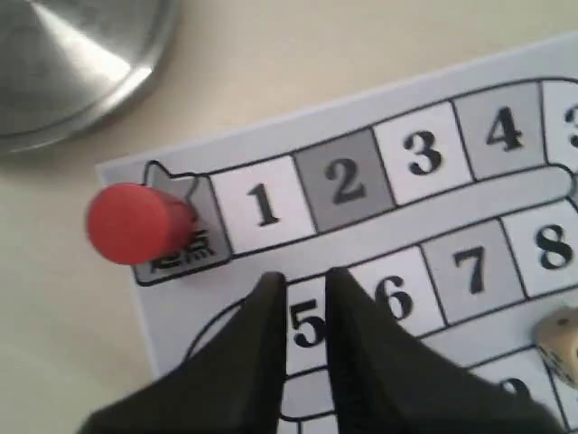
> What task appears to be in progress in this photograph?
The task appears to involve playing a board game with a red piece on a numbered track.
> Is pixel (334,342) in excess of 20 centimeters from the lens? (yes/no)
No
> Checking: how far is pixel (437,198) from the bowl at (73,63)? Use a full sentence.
The segment joining pixel (437,198) and the bowl at (73,63) has a length of 20.9 centimeters.
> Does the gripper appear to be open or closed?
The gripper appears to be nearly closed, with its dark fingertips close together.
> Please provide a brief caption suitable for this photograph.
Red game piece on a numbered board
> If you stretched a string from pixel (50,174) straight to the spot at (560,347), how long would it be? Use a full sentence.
Measured point to point, pixel (50,174) and the spot at (560,347) are 27.3 centimeters apart.
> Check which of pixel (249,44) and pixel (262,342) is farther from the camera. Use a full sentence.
Comparing how far pixel (249,44) and pixel (262,342) are from the camera, the farther is pixel (249,44).
